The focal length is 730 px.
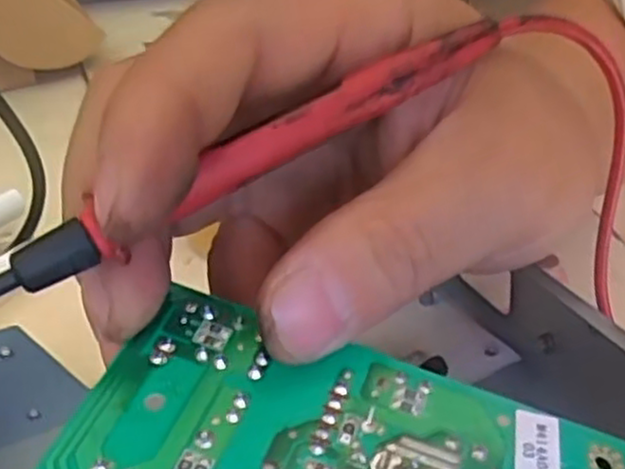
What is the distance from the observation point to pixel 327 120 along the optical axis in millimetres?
135

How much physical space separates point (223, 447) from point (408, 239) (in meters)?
0.05

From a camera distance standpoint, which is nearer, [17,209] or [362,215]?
[362,215]

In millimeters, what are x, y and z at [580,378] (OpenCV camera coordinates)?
(81, 43, 216)

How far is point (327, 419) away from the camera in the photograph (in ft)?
0.42

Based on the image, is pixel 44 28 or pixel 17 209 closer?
pixel 17 209

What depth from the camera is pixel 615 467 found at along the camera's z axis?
12.6cm

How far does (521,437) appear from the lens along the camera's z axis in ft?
0.42

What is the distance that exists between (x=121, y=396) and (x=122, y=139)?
0.147ft

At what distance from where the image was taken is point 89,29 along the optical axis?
20.36 inches

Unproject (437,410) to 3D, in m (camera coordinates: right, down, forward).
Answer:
(0.023, 0.032, 0.131)

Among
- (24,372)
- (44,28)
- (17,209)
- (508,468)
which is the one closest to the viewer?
(508,468)

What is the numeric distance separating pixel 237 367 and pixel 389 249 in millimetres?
35

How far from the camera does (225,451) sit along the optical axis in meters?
0.12

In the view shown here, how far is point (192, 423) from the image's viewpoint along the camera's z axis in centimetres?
12.4

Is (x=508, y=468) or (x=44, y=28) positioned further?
(x=44, y=28)

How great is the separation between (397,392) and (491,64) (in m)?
0.07

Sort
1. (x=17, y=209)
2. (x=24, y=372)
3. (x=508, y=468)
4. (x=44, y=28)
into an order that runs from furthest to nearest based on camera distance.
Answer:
(x=44, y=28) → (x=17, y=209) → (x=24, y=372) → (x=508, y=468)

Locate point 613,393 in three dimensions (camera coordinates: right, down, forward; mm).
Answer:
(90, 47, 213)

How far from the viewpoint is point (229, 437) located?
12.3cm

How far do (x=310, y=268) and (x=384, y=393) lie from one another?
0.03m

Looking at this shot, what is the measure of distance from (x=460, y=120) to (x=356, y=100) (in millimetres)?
24

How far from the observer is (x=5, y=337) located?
8.51 inches
